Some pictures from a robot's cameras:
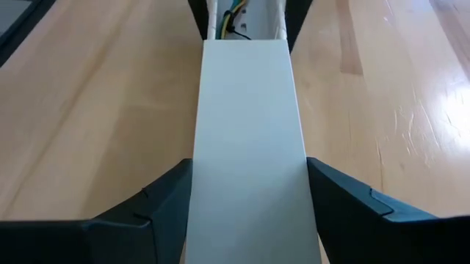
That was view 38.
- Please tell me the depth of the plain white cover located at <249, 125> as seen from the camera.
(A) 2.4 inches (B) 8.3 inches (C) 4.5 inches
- (C) 4.5 inches
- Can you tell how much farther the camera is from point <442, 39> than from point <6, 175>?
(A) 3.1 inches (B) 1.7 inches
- (A) 3.1 inches
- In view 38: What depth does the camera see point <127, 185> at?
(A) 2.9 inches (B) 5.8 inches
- (B) 5.8 inches
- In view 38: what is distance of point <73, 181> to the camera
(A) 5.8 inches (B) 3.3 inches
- (A) 5.8 inches
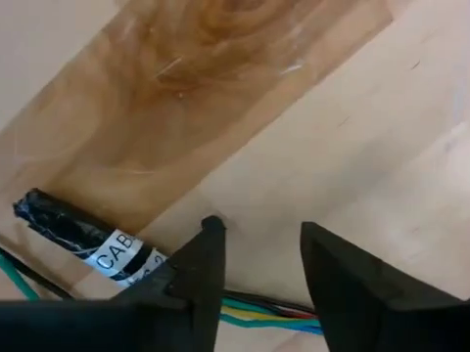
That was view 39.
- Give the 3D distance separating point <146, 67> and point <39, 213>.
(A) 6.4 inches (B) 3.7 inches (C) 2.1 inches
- (C) 2.1 inches
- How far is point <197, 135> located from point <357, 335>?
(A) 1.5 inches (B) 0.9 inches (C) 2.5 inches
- (C) 2.5 inches
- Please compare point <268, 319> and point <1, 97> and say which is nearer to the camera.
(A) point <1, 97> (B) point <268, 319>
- (A) point <1, 97>
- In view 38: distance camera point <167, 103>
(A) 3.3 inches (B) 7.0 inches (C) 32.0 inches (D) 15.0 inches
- (B) 7.0 inches
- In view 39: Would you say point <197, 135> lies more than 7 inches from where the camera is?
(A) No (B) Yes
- (A) No
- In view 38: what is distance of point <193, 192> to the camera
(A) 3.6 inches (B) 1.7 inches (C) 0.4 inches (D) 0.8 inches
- (A) 3.6 inches
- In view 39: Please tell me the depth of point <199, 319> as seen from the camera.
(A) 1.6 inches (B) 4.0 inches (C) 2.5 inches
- (C) 2.5 inches
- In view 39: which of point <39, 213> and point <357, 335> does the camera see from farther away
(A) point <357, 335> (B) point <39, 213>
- (B) point <39, 213>
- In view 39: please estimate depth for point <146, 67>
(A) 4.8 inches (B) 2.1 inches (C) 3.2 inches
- (C) 3.2 inches
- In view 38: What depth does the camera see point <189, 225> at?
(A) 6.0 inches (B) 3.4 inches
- (B) 3.4 inches
